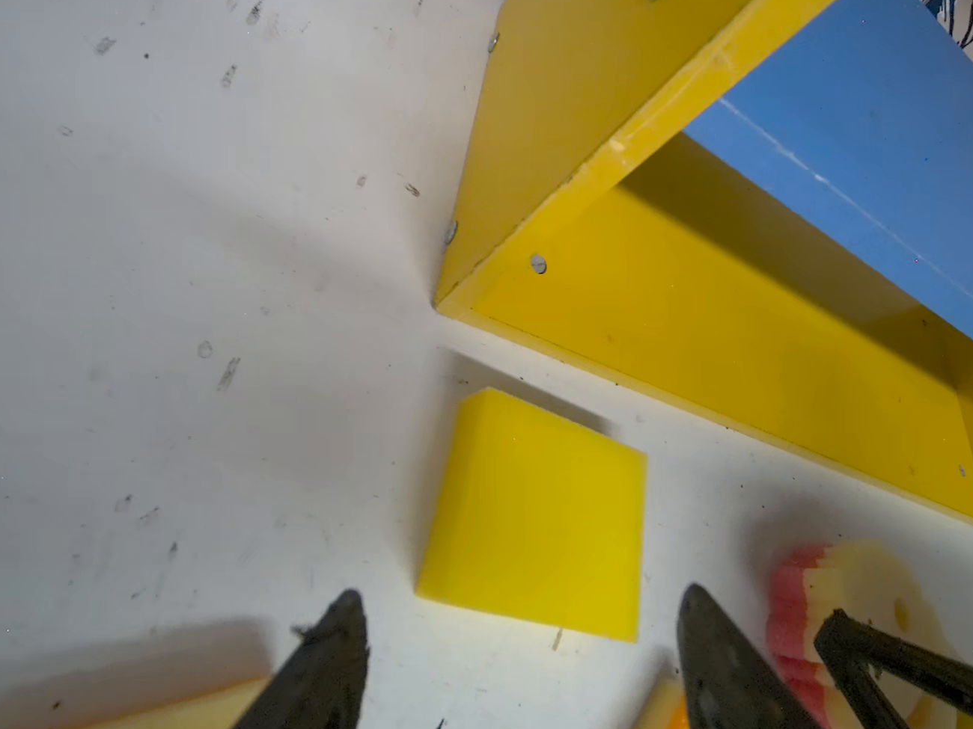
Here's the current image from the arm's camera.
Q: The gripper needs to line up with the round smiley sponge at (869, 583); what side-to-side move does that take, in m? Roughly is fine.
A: 0.19 m to the right
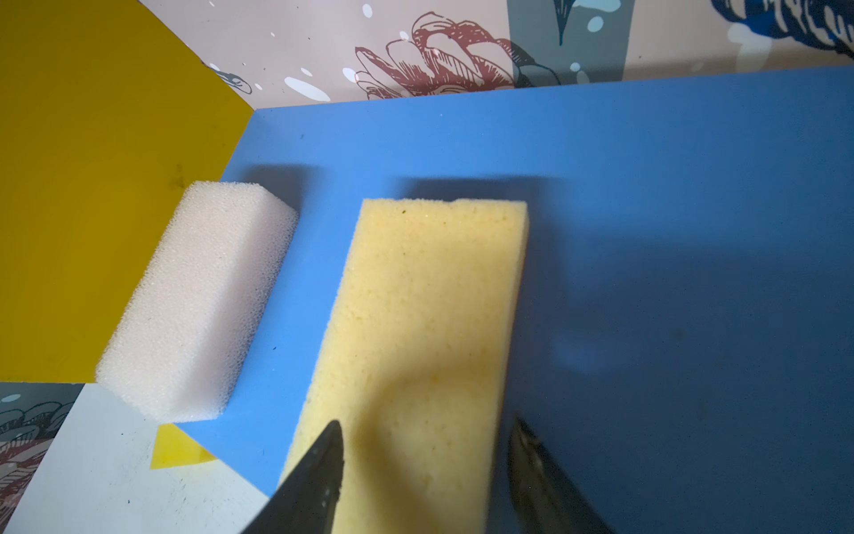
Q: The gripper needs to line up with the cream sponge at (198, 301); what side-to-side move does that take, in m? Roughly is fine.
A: 0.11 m to the left
